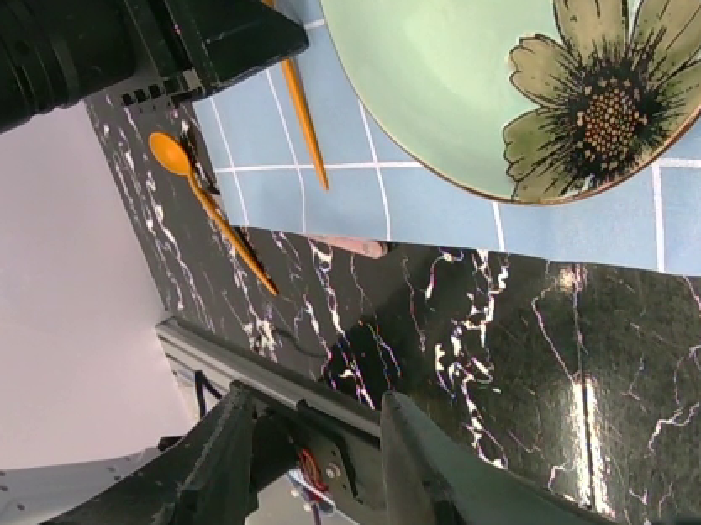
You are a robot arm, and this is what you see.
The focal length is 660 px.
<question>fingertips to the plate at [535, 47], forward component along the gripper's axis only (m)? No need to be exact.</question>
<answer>The plate at [535, 47]: 0.17 metres.</answer>
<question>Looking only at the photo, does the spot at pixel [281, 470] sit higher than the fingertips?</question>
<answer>No.</answer>
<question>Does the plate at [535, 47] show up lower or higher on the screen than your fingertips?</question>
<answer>The plate at [535, 47] is higher in the picture.</answer>
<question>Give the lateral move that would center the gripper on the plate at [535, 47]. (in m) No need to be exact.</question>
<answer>Around 0.09 metres to the right.</answer>
